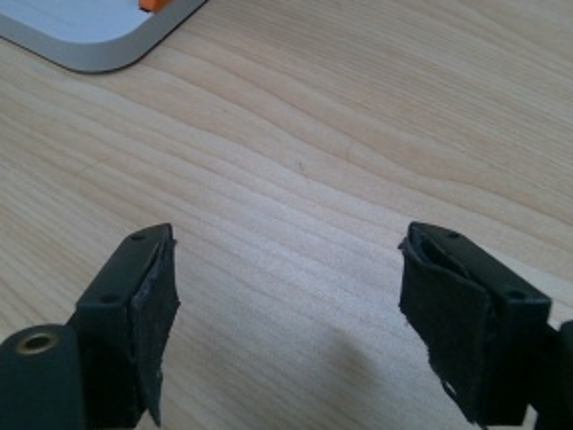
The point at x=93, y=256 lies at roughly 4.9 inches from the camera.
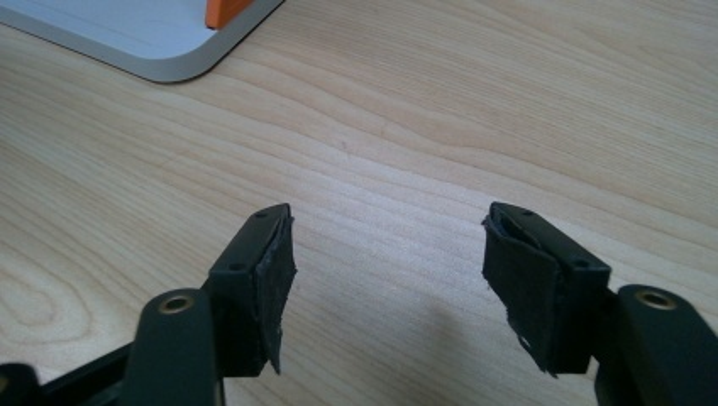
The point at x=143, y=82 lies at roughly 6.8 inches from the camera.
